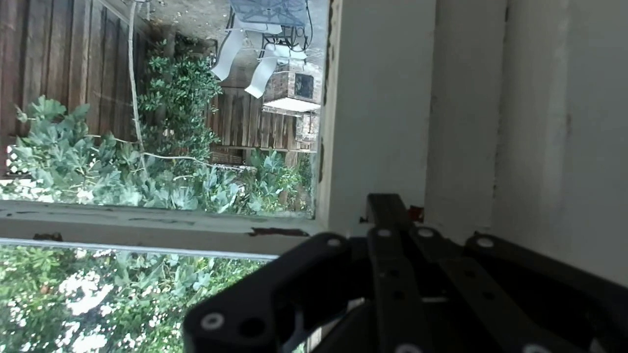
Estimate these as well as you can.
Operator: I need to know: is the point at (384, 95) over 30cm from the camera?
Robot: No
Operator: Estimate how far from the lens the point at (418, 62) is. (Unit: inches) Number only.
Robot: 6.8
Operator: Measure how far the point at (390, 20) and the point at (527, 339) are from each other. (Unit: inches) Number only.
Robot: 5.8
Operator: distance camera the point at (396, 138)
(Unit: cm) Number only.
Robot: 17.2
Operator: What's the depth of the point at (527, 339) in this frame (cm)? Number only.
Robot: 7.2
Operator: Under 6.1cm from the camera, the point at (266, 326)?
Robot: No
